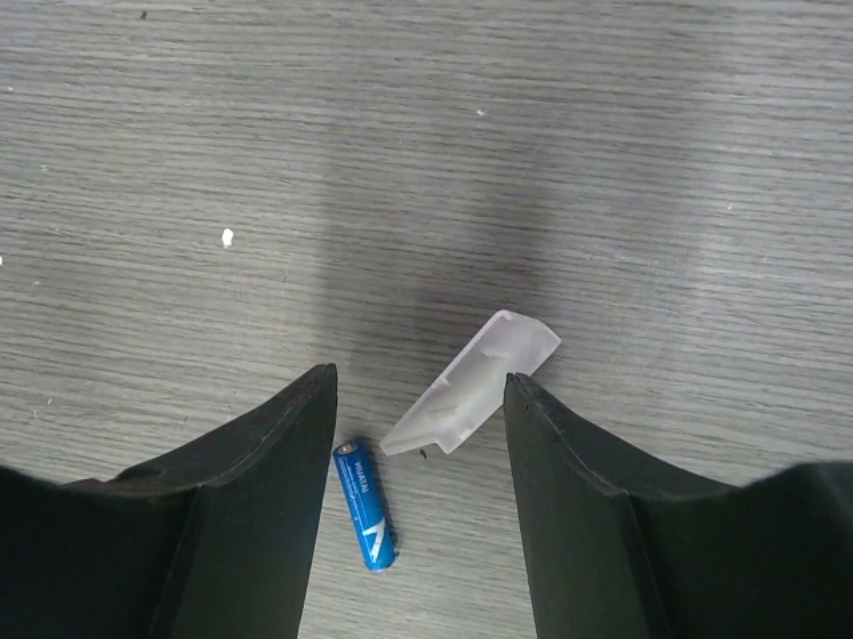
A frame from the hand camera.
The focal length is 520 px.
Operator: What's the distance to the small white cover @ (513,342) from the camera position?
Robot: Somewhere near 5.9 inches.
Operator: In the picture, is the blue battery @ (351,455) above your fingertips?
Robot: No.
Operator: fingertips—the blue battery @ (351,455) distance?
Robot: Distance is 1.3 inches.
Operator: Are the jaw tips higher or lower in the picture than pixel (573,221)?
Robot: In the picture, the jaw tips appear lower than pixel (573,221).
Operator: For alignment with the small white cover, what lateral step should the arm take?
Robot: Estimate: 1.1 inches right.
